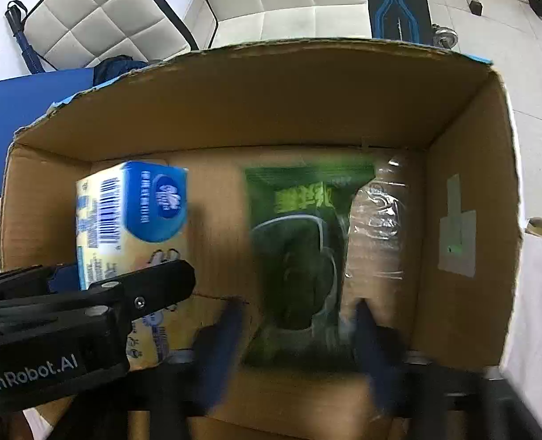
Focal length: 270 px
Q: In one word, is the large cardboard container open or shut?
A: Open
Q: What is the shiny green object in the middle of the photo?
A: It appears to be a green plastic package or bag.
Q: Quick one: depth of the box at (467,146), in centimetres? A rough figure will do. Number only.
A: 10
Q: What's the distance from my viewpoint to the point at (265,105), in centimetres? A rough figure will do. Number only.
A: 12
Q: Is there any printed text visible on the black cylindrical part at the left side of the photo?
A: Yes, there is.
